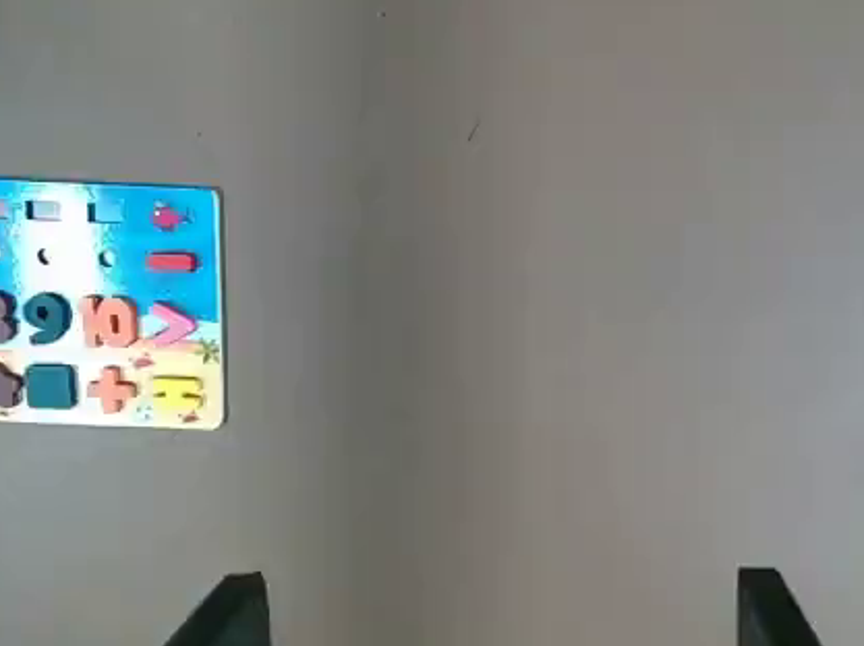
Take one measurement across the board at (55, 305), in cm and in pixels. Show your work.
Physical size ≈ 17.9 cm
Opposite edges: (51, 423), (61, 183)
Apparent size = √((61 − 51)² + (423 − 183)²) = 240 px
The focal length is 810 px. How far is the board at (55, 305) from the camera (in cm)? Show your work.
Depth = focal length × physical size ÷ apparent size = 810 × 17.9 ÷ 240 = 60.4 cm
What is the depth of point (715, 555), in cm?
60.7
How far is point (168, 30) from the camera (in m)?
0.55
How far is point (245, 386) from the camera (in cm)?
59.2
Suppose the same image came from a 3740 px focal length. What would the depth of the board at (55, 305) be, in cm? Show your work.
Depth = focal length × physical size ÷ apparent size = 3740 × 17.9 ÷ 240 = 278.9 cm
